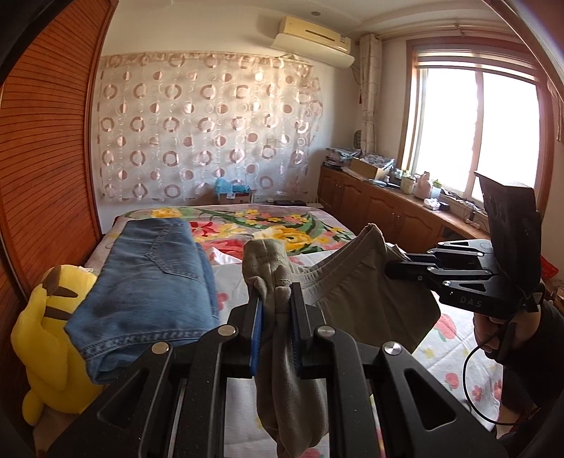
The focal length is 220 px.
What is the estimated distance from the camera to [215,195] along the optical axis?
6.516 feet

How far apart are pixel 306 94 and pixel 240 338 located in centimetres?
230.9

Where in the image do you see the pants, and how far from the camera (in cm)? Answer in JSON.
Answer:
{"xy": [355, 292], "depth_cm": 15.5}

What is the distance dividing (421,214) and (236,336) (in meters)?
1.600

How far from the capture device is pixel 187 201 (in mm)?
1914

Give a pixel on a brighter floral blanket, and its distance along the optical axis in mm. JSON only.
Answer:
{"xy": [267, 225], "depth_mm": 1263}

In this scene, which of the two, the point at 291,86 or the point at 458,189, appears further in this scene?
the point at 291,86

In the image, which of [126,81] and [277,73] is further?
[277,73]

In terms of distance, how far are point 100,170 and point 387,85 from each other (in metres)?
2.900

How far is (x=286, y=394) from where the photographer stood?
3.44 inches

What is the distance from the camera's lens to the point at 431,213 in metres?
1.206

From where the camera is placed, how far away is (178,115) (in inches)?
60.32

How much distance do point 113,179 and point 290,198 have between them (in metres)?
1.789

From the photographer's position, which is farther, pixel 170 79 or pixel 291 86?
pixel 291 86

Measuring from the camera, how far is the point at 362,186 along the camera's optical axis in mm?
1772

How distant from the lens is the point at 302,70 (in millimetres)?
1684

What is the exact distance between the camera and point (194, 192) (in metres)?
1.909

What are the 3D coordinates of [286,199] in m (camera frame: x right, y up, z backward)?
(0.088, 0.416, -2.247)

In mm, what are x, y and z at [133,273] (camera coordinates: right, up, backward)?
(-161, -39, -206)
